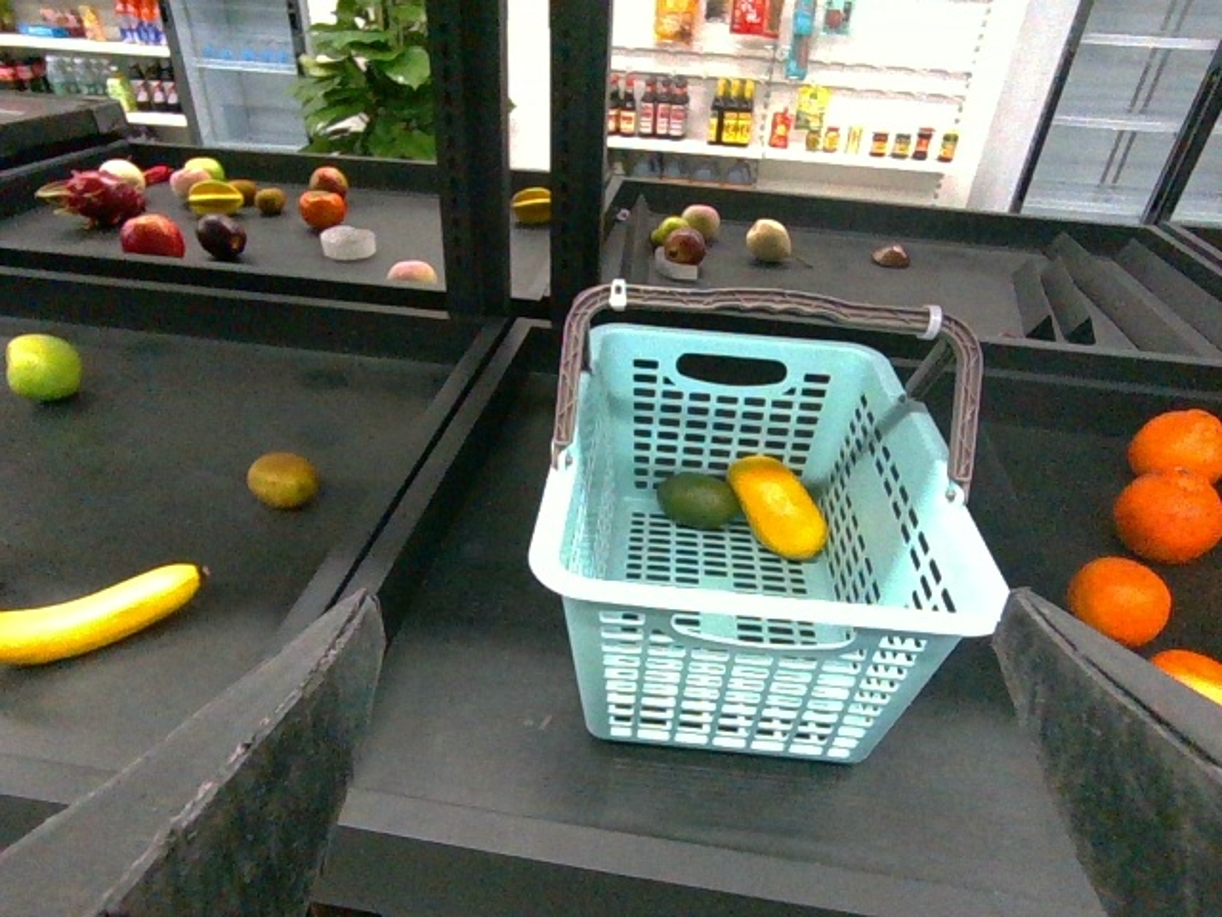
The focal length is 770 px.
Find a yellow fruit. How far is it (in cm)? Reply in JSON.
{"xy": [783, 514], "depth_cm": 73.2}
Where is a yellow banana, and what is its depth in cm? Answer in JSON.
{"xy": [90, 621], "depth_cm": 61.0}
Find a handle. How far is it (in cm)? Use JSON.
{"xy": [927, 323], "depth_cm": 50.8}
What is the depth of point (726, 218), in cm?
170.3
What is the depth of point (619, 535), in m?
0.76
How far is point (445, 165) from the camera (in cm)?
94.8
